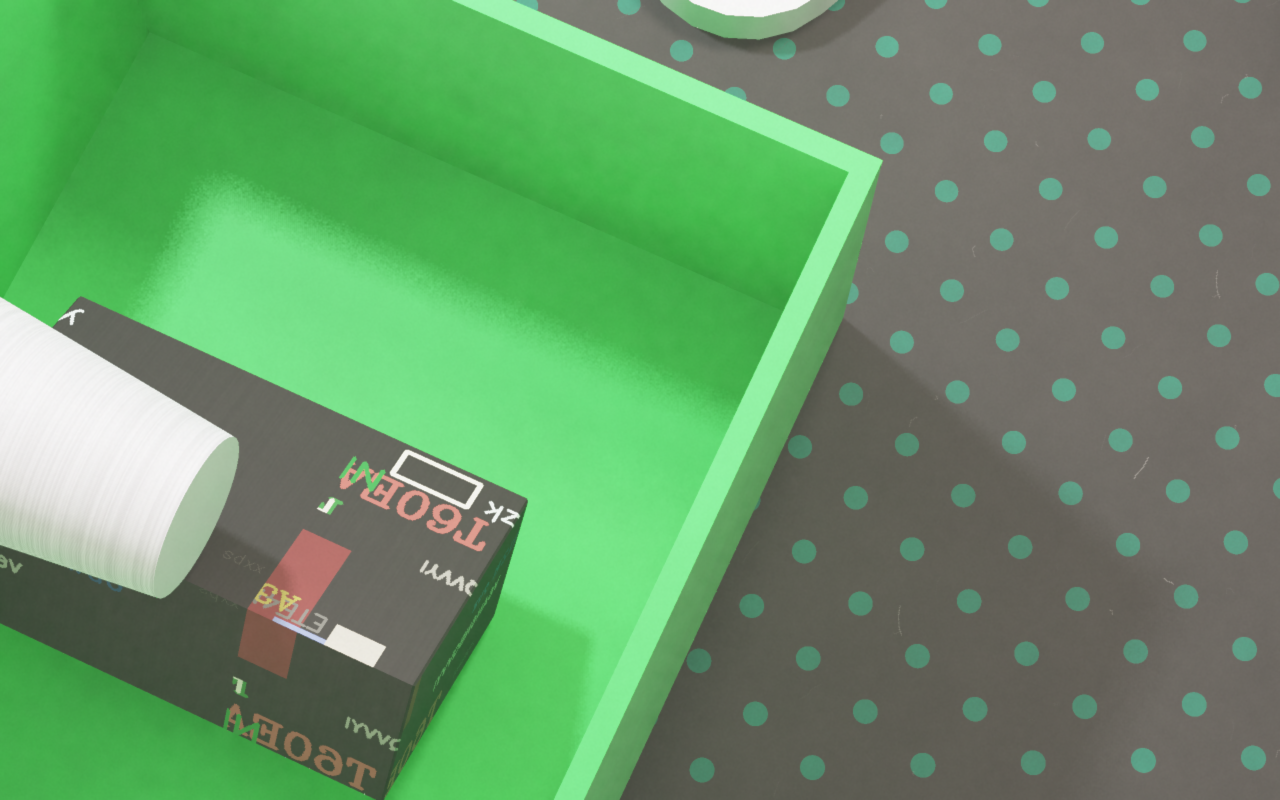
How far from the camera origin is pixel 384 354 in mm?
1051

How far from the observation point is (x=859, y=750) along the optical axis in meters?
1.014

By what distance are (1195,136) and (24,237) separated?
1.476 ft

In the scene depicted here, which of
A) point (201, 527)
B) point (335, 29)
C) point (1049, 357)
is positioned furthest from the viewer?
point (1049, 357)

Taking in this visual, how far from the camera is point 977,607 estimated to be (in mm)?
1029

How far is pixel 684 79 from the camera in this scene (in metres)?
0.902

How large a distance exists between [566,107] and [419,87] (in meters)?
0.074

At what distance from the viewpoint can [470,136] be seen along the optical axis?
1.029 m

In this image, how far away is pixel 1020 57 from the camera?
1.087m

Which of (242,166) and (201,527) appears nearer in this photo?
(201,527)

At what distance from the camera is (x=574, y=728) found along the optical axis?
3.323ft

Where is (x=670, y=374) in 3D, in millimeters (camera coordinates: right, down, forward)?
(11, -10, 1049)

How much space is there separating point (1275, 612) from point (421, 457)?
0.321 m

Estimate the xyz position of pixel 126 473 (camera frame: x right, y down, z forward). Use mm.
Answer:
(-158, 23, 858)

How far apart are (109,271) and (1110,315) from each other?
38.1cm

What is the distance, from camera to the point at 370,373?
104.9 cm

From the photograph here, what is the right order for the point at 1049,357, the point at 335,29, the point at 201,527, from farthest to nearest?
1. the point at 1049,357
2. the point at 335,29
3. the point at 201,527

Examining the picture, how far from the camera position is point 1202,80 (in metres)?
1.085

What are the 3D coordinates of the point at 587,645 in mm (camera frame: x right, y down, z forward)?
(-19, 90, 1021)

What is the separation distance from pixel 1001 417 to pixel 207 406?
0.297 m

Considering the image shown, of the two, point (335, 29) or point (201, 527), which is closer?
point (201, 527)

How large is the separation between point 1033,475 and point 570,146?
215 mm
